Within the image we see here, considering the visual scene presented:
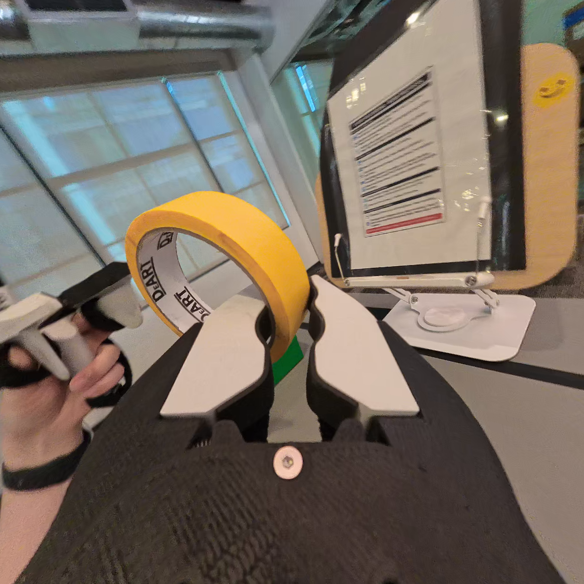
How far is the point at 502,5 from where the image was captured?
8.96 inches

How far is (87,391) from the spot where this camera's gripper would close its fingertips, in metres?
0.231

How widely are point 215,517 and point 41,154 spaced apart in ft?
10.894

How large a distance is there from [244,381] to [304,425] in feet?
1.198

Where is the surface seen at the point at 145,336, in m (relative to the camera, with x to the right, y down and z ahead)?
(-1.529, 0.462, 2.558)

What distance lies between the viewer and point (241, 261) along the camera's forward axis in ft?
0.304

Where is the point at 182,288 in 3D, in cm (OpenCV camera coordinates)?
(-7.0, -0.2, 15.7)

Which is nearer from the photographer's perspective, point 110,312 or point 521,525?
point 521,525

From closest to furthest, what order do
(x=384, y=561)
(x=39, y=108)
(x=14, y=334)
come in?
(x=384, y=561) < (x=14, y=334) < (x=39, y=108)

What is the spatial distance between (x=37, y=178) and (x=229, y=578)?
325.6cm

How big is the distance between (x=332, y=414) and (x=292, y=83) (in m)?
4.653

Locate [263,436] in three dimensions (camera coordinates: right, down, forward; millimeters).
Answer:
(-46, 233, 397)

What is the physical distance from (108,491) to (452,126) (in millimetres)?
395

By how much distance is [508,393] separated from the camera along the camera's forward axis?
0.294 m

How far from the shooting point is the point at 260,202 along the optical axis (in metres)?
3.428

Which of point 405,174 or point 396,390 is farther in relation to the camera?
point 405,174

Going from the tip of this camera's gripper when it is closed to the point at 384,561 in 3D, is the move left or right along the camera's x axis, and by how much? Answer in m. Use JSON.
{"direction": "right", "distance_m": 0.016}

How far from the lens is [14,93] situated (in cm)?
206.7

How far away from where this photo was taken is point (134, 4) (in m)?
1.859

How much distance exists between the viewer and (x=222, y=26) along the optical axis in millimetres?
2301

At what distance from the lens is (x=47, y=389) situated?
21.2 centimetres

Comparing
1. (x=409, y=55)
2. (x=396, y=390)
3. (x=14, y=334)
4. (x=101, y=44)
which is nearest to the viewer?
(x=396, y=390)

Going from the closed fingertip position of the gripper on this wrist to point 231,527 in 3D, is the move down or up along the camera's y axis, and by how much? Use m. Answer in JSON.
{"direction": "down", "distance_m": 0.047}

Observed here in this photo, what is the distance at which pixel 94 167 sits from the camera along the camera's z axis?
2.389 metres

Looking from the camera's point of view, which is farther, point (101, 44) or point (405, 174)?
point (101, 44)

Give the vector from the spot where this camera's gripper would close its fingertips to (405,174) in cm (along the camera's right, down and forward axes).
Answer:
(15.7, -15.5, 19.2)

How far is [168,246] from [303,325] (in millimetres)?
563
